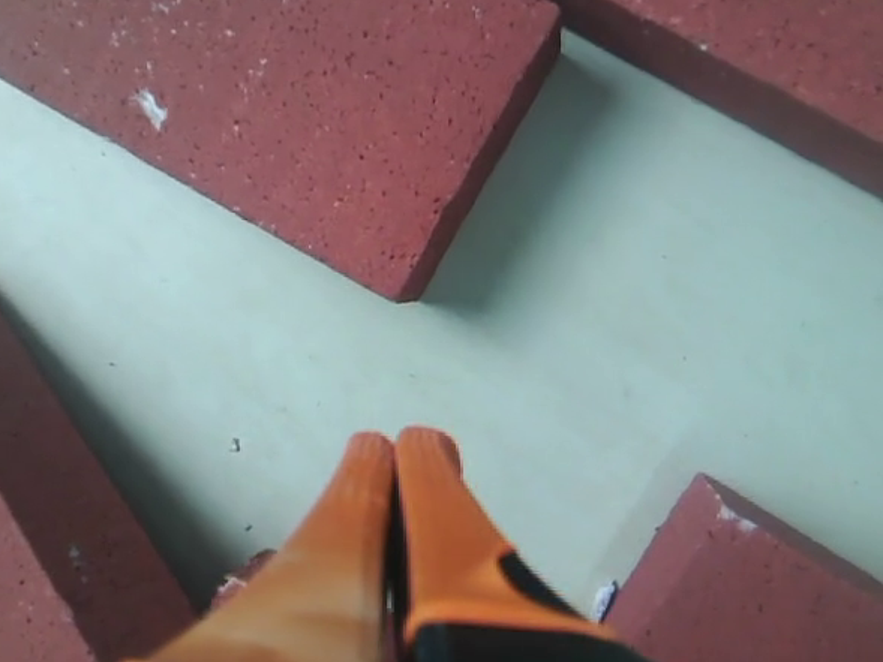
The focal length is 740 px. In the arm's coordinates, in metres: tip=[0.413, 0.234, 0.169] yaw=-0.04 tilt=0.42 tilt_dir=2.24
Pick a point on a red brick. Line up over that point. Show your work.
Red brick: at (345, 99)
Going straight down, the gripper lands at: (517, 350)
Gap right in the picture ≈ -0.058 m
Gap up in the picture ≈ 0.093 m
Picture right, in the arm's axes = (cos(yaw), sin(yaw)) = (cos(-0.04), sin(-0.04)) = (0.999, -0.040)
Picture up, in the arm's axes = (-sin(yaw), cos(yaw)) = (0.040, 0.999)
Move = gap right × picture right + gap up × picture up = -0.058 × (0.999, -0.040) + 0.093 × (0.040, 0.999) = (-0.054, 0.095) m
Goal = tip + move = (0.413, 0.234) + (-0.054, 0.095) = (0.359, 0.329) m
Length of the move = √((-0.054)² + 0.095²) = 0.109 m
Lined up to begin with (within 0.02 m)? 0.109 ≥ 0.02, so no
